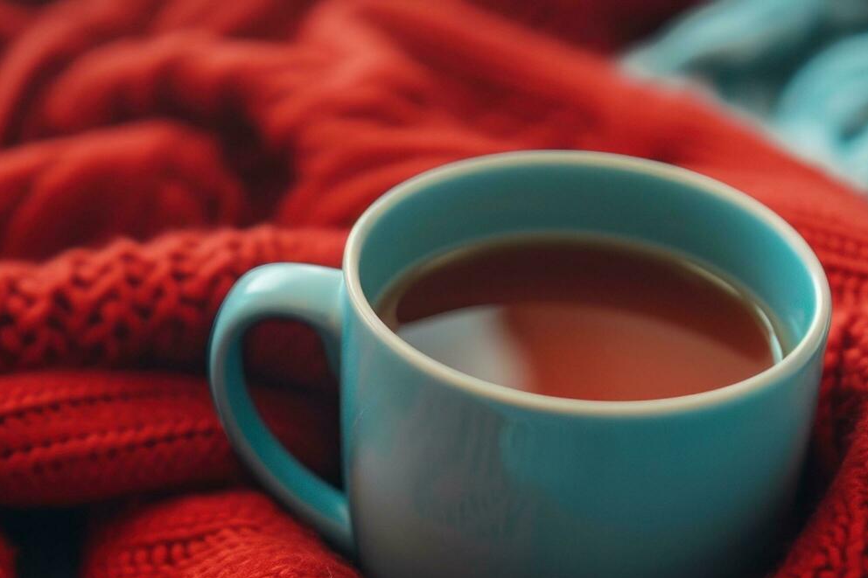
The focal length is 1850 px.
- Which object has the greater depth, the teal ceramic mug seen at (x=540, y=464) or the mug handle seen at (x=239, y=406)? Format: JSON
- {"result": "mug handle"}
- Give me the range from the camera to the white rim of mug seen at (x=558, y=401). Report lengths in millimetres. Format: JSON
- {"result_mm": 293}
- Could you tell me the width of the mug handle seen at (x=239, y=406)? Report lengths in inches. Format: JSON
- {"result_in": 0.9}
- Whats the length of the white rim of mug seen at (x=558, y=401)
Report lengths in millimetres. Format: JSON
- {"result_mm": 83}
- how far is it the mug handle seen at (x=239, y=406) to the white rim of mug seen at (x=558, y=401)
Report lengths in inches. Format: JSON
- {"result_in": 3.2}
